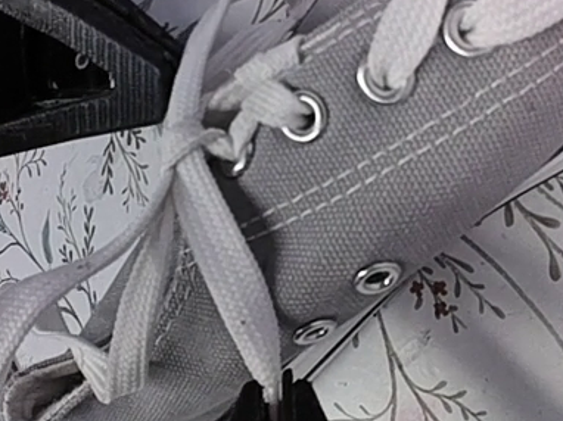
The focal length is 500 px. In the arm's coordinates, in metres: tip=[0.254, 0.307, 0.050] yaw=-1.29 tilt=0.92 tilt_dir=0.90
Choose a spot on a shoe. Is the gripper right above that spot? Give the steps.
Shoe: pixel (516, 13)
Spot straight below the gripper: (374, 365)
Offset right in the image ~ 0.056 m
Offset up in the image ~ 0.062 m
Image right, in the arm's axes = (cos(yaw), sin(yaw)) = (cos(-1.29), sin(-1.29)) = (0.277, -0.961)
Image up, in the arm's axes = (-sin(yaw), cos(yaw)) = (0.961, 0.277)
Move = offset right * image right + offset up * image up = 0.056 * (0.277, -0.961) + 0.062 * (0.961, 0.277) = (0.075, -0.037) m
New position = tip + move = (0.254, 0.307) + (0.075, -0.037) = (0.329, 0.270) m
Length of the move = sqrt(0.075**2 + (-0.037)**2) = 0.084 m
Lined up (within 0.02 m)? 0.084 >= 0.02, so no
